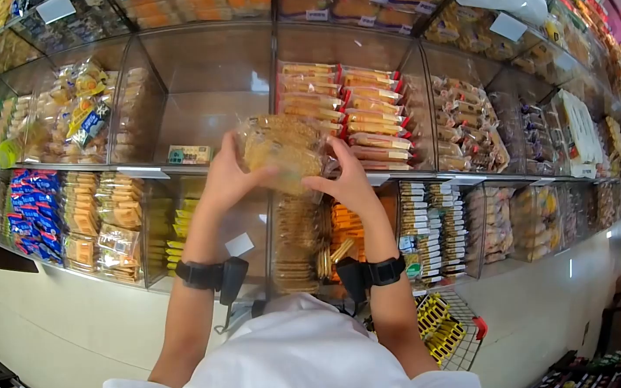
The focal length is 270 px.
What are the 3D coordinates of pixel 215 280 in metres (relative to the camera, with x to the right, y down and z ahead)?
(-0.129, 0.122, 0.343)

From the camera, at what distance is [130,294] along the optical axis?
122.5cm

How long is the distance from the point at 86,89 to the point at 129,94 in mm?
125

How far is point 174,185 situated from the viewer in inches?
28.20

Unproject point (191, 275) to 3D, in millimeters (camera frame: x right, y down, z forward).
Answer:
(-157, 113, 326)

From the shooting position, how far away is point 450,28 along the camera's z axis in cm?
42.0

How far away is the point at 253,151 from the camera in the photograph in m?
0.350

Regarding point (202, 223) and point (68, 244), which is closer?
point (202, 223)

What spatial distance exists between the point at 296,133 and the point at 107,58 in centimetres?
54.9

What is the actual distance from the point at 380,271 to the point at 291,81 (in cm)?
41.4

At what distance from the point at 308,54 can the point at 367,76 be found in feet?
0.471

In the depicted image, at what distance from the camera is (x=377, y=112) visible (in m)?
0.545

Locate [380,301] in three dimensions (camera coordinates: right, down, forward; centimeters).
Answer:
(10.8, 16.1, 37.1)

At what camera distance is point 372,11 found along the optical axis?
0.407m

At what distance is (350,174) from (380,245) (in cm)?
10.9

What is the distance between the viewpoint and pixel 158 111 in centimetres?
56.9

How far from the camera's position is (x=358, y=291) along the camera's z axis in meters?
0.394

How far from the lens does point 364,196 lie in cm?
36.3

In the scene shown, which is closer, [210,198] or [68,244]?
[210,198]

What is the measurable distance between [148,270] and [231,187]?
0.402m
